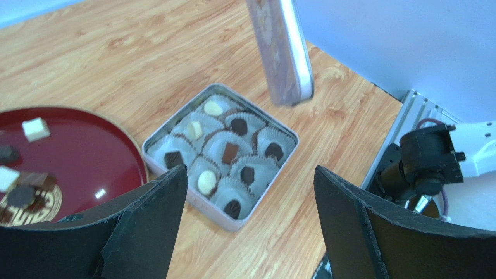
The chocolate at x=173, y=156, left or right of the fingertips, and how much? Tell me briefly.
Just about 122 mm left.
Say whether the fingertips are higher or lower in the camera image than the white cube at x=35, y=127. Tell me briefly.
The fingertips are lower in the camera image.
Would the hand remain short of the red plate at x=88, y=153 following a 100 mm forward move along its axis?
yes
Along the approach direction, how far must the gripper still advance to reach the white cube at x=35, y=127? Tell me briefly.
Looks like 170 mm.
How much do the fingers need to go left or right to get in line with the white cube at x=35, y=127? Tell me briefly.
About 322 mm left, I think.
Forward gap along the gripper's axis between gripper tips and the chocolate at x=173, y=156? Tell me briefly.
About 150 mm, forward only.
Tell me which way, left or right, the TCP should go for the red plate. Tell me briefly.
That's left.
